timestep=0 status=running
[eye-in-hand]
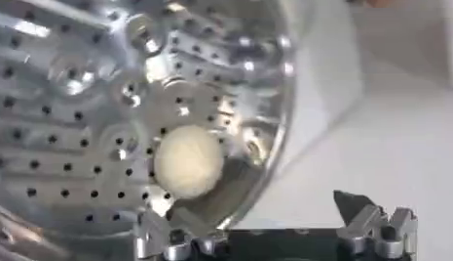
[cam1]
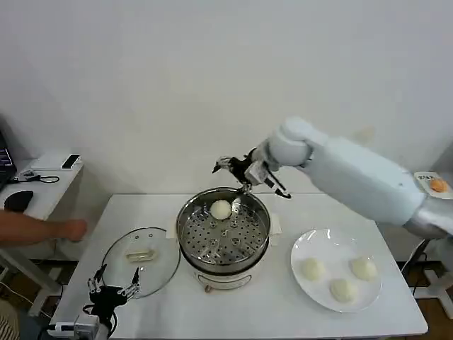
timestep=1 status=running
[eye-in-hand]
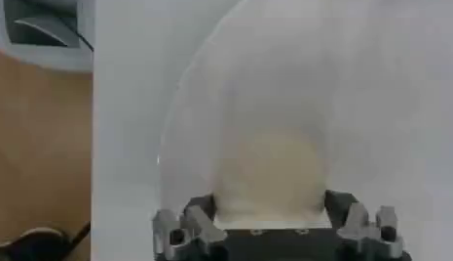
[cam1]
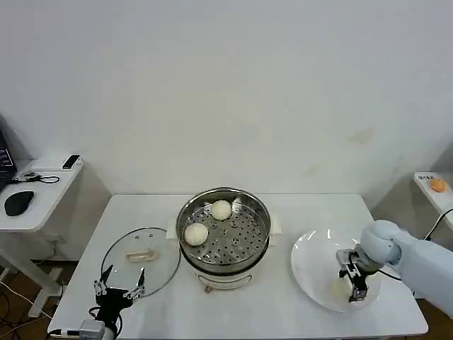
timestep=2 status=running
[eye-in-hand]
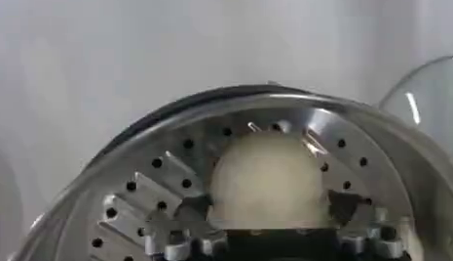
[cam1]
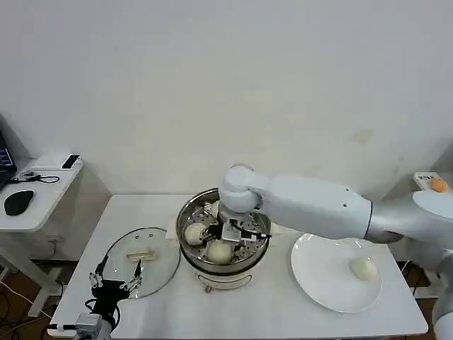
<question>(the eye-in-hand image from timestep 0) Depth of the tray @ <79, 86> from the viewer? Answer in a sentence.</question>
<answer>The estimated depth of the tray @ <79, 86> from the camera is 28.7 centimetres.</answer>
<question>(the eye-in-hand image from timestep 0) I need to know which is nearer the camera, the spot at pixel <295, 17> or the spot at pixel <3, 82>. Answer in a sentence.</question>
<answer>Of the spot at pixel <295, 17> and the spot at pixel <3, 82>, the camera is closer to the spot at pixel <3, 82>.</answer>
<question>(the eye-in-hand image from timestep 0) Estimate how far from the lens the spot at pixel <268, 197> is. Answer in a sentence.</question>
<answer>Measured from the camera, the spot at pixel <268, 197> is 60.9 centimetres away.</answer>
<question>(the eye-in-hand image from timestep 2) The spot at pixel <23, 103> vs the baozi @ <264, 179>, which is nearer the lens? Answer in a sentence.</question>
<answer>In the depth comparison of the spot at pixel <23, 103> and the baozi @ <264, 179>, the closer one is the baozi @ <264, 179>.</answer>
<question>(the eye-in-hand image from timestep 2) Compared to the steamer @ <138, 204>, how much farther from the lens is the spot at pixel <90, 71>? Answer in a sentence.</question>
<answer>The distance from the camera to the spot at pixel <90, 71> exceeds that to the steamer @ <138, 204> by 12.3 centimetres.</answer>
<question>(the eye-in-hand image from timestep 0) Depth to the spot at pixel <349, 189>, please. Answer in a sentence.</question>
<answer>The z-distance from the camera to the spot at pixel <349, 189> is 53.6 centimetres.</answer>
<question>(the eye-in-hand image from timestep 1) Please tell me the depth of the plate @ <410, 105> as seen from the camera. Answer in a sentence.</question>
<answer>The image puts the plate @ <410, 105> at a depth of 21.1 centimetres.</answer>
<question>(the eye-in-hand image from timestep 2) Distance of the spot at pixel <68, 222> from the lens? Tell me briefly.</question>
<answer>The depth of the spot at pixel <68, 222> is 21.6 centimetres.</answer>
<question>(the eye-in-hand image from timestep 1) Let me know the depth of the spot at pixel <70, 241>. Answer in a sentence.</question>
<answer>Measured from the camera, the spot at pixel <70, 241> is 109.8 centimetres away.</answer>
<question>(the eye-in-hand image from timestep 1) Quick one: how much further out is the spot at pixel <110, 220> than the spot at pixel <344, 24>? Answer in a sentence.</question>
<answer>The depth of the spot at pixel <110, 220> exceeds that of the spot at pixel <344, 24> by 5.1 centimetres.</answer>
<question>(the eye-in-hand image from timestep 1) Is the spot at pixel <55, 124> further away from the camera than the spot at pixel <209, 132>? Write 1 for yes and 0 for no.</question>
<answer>1</answer>
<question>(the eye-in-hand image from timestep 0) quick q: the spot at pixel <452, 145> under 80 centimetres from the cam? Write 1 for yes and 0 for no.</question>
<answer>1</answer>
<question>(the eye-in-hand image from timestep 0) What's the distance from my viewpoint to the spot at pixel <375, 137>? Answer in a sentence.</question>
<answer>The spot at pixel <375, 137> lies at roughly 63.1 centimetres from the camera.</answer>
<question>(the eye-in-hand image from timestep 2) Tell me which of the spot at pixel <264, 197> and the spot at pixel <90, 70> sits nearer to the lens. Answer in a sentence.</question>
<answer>Between the spot at pixel <264, 197> and the spot at pixel <90, 70>, the one closer to the camera is the spot at pixel <264, 197>.</answer>
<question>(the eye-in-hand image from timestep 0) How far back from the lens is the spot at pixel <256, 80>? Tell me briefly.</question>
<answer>The spot at pixel <256, 80> sits 37.0 centimetres from the camera.</answer>
